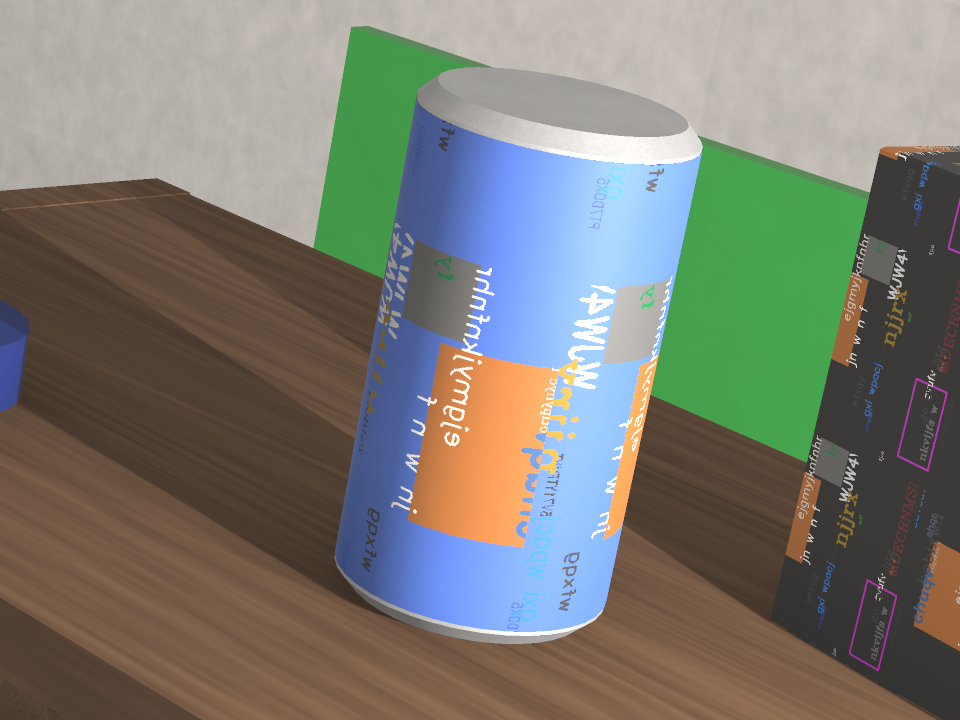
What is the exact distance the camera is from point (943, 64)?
412.5 cm

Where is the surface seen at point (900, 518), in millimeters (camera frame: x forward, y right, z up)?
(628, 98, -37)

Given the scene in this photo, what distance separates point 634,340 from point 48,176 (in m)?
5.345

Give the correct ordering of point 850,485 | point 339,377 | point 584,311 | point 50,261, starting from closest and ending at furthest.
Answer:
point 584,311
point 850,485
point 339,377
point 50,261

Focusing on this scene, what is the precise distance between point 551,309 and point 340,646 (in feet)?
0.293

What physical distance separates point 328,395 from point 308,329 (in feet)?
0.197

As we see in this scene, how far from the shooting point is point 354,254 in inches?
77.20

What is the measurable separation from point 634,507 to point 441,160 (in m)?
0.164

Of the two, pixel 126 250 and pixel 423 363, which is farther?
pixel 126 250

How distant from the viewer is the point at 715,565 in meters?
0.693

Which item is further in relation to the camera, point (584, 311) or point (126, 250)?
point (126, 250)

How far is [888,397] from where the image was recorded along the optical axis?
62.9 cm

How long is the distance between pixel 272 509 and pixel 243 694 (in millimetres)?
110

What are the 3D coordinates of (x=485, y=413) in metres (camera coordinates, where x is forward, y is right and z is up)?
(0.597, 0.001, -0.012)

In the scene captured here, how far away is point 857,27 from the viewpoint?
166.81 inches

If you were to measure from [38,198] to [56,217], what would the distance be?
2.0 centimetres

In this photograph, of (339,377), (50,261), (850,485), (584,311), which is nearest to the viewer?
(584,311)

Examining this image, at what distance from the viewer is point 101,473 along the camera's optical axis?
675 millimetres

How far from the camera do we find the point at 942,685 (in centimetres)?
62.1

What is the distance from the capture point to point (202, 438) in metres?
0.713

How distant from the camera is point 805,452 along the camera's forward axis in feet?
5.756

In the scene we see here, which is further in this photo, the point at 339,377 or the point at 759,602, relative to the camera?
the point at 339,377

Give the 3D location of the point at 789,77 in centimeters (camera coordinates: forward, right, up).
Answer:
(434.3, 50.1, 45.7)
